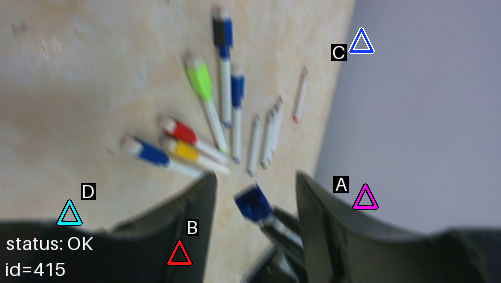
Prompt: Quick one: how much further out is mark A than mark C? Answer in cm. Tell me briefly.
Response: Close to 11.9 cm.

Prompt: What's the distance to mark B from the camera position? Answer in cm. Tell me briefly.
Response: Estimated at 6.9 cm.

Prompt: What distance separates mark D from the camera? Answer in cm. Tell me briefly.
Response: That's 16.4 cm.

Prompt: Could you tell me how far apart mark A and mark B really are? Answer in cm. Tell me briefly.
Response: That's roughly 73.0 cm.

